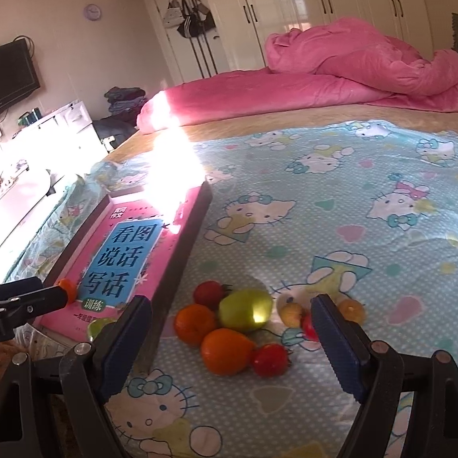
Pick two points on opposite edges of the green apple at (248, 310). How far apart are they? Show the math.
True size: about 4.6 cm
Endpoints: (218, 309), (271, 312)
Size in the image = sqrt((271 - 218)^2 + (312 - 309)^2) = 53 px
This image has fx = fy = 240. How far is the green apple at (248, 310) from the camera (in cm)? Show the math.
Depth = focal length * true size / size in the image = 240 * 4.6 / 53 = 20.8 cm
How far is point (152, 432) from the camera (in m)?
0.154
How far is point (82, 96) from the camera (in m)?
1.595
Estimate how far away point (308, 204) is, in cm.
31.7
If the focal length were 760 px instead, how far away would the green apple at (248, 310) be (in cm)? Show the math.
Depth = focal length * true size / size in the image = 760 * 4.6 / 53 = 66.0 cm
